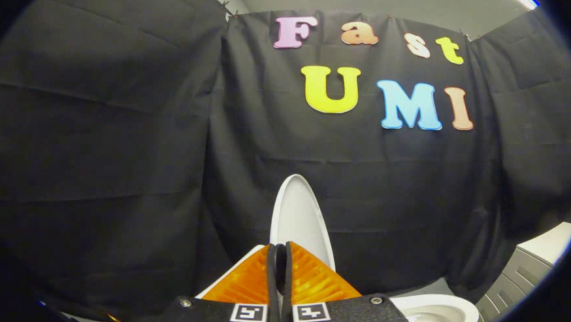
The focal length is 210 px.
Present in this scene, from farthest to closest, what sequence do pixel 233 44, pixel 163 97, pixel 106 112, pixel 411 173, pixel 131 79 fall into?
pixel 233 44 > pixel 411 173 > pixel 163 97 > pixel 131 79 > pixel 106 112

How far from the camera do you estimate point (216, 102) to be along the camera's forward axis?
1.017 meters

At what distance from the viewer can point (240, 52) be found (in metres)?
1.044

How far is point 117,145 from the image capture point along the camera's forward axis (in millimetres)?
558

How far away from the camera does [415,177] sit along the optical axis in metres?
0.899

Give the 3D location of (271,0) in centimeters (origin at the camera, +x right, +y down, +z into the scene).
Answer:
(-15.8, -204.3, 172.8)

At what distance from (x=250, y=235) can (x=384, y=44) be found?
1416 millimetres

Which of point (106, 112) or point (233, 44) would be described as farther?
point (233, 44)

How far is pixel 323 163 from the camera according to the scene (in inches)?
37.90

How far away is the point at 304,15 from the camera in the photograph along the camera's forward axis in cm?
105.6

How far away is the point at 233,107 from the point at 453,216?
1346mm

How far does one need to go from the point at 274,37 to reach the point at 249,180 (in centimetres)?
94.0

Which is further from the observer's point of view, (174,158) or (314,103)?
(314,103)

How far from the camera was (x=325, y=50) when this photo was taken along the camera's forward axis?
40.35 inches

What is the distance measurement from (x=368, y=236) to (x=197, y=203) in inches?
31.92

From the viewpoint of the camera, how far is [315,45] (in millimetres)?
1033

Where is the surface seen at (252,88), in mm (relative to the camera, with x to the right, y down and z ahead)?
(-167, -418, 1017)

